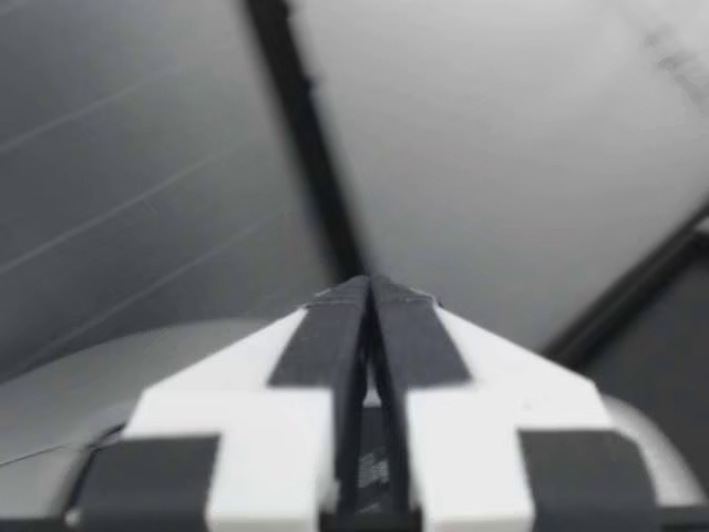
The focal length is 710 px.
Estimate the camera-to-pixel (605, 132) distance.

about 57.5 centimeters

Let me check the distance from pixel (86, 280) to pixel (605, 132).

about 41.9 centimeters

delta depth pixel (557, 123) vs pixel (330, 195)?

about 12.2 centimeters

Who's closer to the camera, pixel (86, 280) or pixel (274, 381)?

pixel (274, 381)

